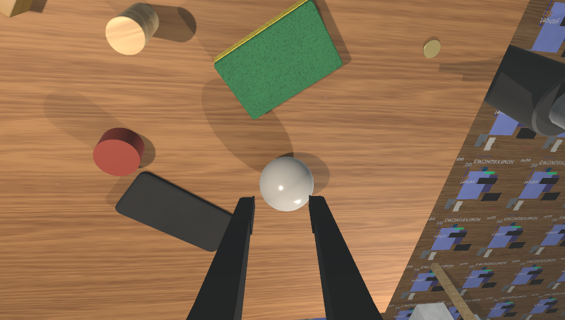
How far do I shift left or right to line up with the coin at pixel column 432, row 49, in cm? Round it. right 17 centimeters
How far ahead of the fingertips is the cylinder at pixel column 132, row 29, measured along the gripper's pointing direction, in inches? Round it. 7 inches
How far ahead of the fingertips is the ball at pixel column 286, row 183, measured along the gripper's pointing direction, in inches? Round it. 9 inches
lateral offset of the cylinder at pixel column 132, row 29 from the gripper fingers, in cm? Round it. left 11 centimeters
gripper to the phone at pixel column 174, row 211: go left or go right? left
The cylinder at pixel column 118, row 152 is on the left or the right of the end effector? left
